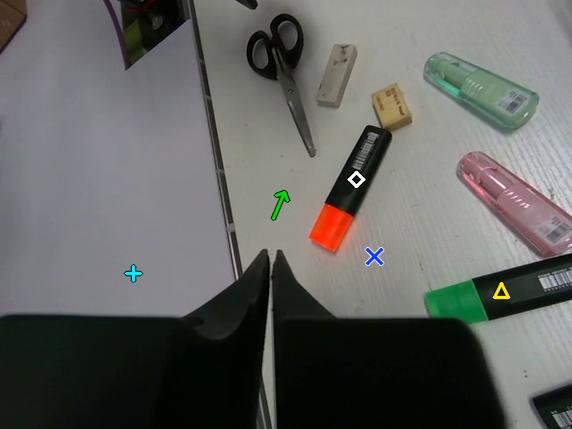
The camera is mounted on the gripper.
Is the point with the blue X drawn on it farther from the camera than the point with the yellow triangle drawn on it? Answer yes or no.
yes
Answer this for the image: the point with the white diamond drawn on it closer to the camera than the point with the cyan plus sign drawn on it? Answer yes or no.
yes
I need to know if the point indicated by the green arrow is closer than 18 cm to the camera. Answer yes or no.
no
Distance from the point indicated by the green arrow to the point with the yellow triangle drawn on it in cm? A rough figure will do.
around 19 cm
